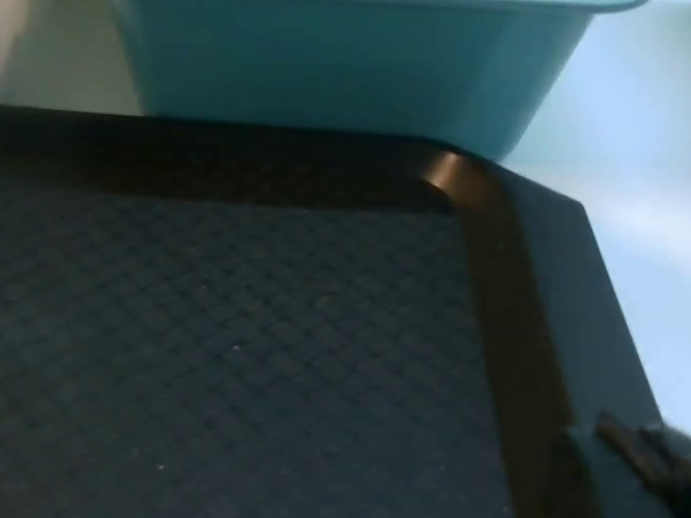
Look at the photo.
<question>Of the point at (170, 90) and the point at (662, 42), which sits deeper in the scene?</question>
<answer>the point at (662, 42)</answer>
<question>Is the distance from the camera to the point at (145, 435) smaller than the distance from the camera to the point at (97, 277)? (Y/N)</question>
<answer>Y</answer>
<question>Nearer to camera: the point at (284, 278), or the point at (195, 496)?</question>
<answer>the point at (195, 496)</answer>
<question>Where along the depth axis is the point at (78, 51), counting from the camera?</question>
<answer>approx. 48.2 cm</answer>
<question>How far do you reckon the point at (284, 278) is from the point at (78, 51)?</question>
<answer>approx. 21.0 cm</answer>
